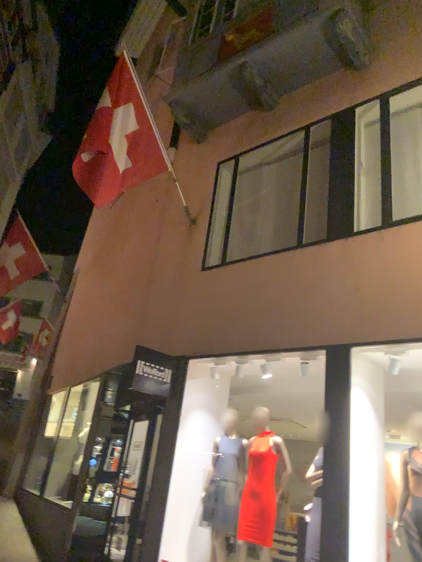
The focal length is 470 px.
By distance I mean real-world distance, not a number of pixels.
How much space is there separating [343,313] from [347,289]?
230 millimetres

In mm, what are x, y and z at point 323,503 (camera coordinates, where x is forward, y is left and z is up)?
(3656, -882, -1781)

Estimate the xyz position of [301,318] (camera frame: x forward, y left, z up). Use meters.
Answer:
(4.48, -0.87, -0.41)

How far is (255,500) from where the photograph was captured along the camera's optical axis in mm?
4336

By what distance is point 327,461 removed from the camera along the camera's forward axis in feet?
12.4

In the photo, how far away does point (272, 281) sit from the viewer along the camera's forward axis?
4859 mm

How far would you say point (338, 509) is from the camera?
3.58m

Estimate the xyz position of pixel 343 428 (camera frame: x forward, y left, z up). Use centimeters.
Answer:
(386, -109, -126)

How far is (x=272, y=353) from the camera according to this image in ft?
15.0

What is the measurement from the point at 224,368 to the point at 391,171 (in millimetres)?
2592

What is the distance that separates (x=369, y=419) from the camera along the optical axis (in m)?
4.04

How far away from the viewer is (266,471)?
4352 mm

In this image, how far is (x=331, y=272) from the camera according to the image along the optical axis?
14.6 feet

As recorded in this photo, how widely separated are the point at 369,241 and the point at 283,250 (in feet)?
3.11

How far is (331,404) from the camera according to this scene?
156 inches
